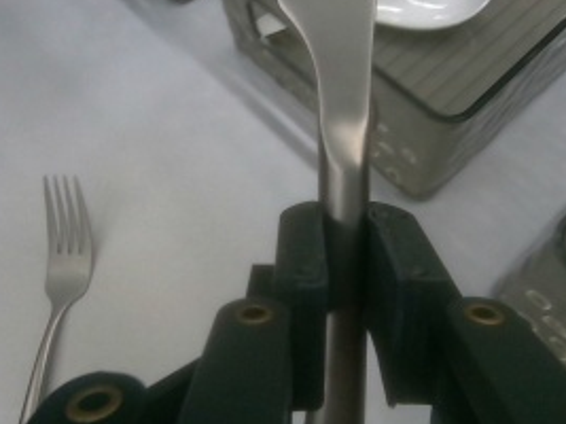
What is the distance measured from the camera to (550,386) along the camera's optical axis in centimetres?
5.2

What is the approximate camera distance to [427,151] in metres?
0.180

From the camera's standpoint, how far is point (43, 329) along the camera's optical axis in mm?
228

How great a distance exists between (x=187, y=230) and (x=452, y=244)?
13.2cm

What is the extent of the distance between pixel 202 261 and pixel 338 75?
0.498ft

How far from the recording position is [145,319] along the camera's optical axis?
224 mm

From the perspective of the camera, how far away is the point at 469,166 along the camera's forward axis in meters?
0.232

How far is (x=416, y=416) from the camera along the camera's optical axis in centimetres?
19.3

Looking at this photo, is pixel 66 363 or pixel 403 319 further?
pixel 66 363

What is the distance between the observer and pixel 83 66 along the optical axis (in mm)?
286

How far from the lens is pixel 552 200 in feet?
0.722

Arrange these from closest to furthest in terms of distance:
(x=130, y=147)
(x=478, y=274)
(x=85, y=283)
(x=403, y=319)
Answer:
(x=403, y=319)
(x=478, y=274)
(x=85, y=283)
(x=130, y=147)

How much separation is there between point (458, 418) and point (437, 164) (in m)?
0.142

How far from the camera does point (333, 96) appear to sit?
101 millimetres

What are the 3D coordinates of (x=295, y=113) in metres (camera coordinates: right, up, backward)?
(0.007, 0.055, -0.255)

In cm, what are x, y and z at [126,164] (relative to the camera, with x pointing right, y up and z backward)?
(-8.6, 2.6, -25.7)

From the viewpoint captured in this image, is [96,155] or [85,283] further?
[96,155]

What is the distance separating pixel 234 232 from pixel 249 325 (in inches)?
6.68

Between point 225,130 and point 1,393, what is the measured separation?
0.168 metres

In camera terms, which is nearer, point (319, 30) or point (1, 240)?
point (319, 30)

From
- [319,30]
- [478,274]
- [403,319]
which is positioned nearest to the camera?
[403,319]

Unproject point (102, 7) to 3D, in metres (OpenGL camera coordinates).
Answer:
(-0.117, 0.133, -0.303)
